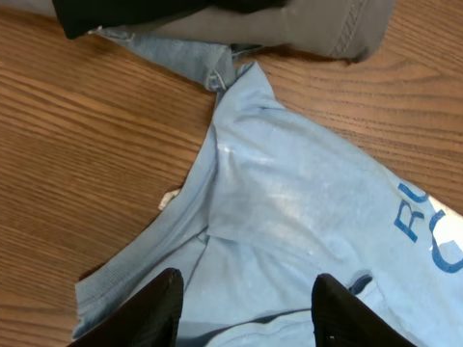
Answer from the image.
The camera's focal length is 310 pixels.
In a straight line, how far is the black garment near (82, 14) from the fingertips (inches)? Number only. 6.3
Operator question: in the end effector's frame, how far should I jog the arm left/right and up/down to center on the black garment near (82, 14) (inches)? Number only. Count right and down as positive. -3.4, -3.0
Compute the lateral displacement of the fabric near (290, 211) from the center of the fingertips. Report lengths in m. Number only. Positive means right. 0.031
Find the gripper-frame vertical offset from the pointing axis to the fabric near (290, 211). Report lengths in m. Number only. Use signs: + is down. 0.059
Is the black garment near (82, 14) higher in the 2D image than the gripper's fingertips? yes
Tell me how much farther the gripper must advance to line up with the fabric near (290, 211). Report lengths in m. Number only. 0.132
